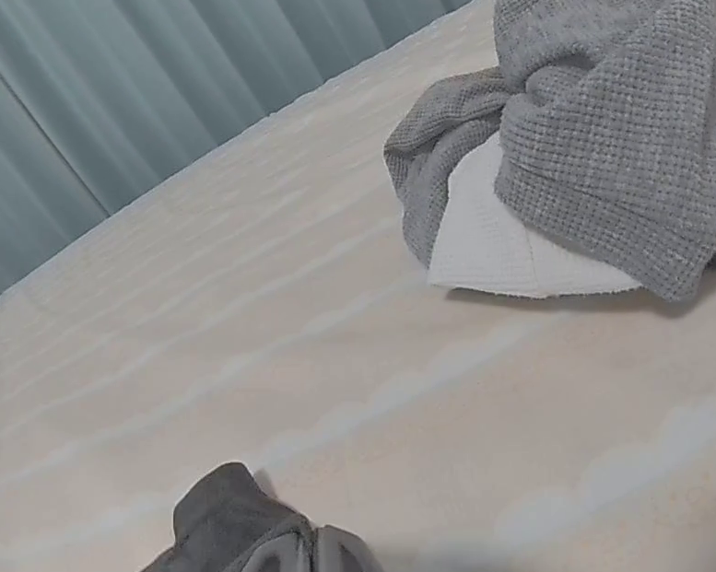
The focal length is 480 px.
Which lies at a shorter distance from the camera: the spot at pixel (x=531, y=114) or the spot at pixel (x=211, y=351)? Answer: spot at pixel (x=531, y=114)
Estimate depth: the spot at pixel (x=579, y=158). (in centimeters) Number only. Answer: 16
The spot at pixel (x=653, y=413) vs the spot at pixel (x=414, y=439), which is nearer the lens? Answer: spot at pixel (x=653, y=413)
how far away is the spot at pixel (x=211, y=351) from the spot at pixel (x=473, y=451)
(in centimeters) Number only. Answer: 20
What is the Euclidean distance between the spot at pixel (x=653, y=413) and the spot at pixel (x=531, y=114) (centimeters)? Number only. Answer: 11
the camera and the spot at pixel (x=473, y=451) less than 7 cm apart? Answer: no
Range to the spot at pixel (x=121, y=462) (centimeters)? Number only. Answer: 25
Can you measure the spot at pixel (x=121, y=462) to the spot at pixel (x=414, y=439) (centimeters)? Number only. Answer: 19
